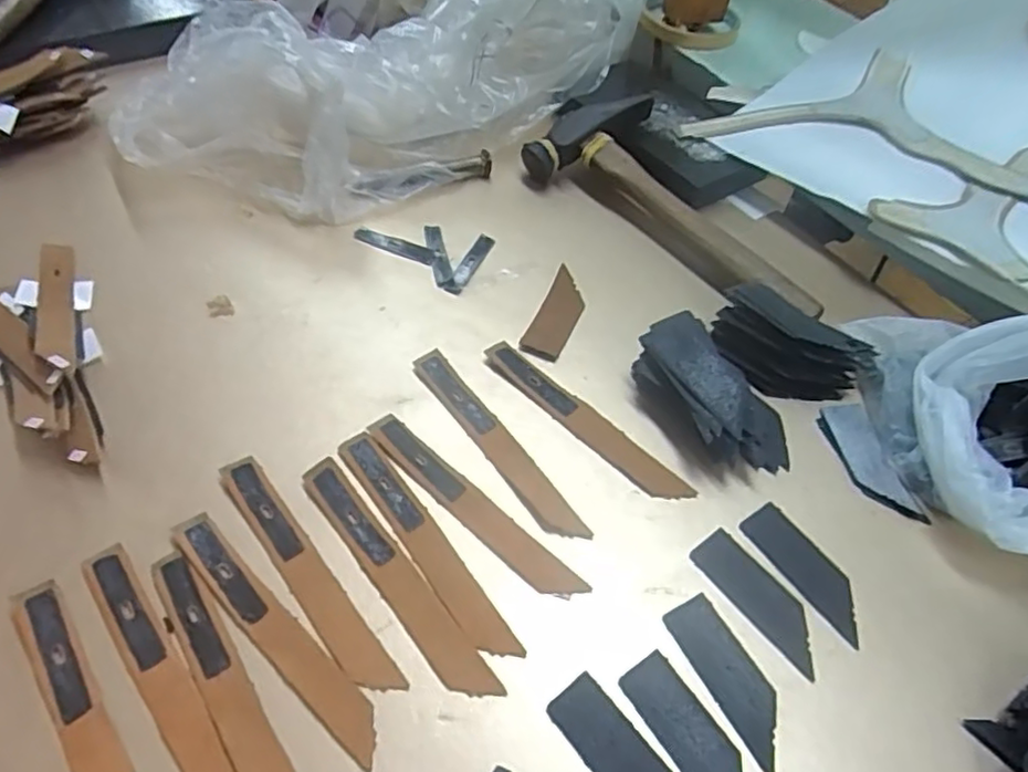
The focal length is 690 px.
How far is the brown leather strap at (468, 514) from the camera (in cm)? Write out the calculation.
Endpoints: (373, 423), (570, 594)
Actual size ≈ 11.9 cm
Size in pixels = √((570 − 373)² + (594 − 423)²) = 261 px
Distance from the camera = focal length × actual size / size in pixels = 690 × 11.9 / 261 = 31.5 cm
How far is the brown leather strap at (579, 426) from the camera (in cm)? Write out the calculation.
Endpoints: (490, 346), (680, 498)
Actual size ≈ 12.2 cm
Size in pixels = √((680 − 490)² + (498 − 346)²) = 243 px
Distance from the camera = focal length × actual size / size in pixels = 690 × 12.2 / 243 = 34.6 cm
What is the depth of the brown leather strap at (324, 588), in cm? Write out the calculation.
Endpoints: (230, 464), (385, 690)
Actual size ≈ 11.5 cm
Size in pixels = √((385 − 230)² + (690 − 464)²) = 274 px
Distance from the camera = focal length × actual size / size in pixels = 690 × 11.5 / 274 = 29.0 cm
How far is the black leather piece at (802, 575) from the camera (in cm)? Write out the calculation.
Endpoints: (739, 524), (858, 644)
Actual size ≈ 7.4 cm
Size in pixels = √((858 − 739)² + (644 − 524)²) = 169 px
Distance from the camera = focal length × actual size / size in pixels = 690 × 7.4 / 169 = 30.2 cm
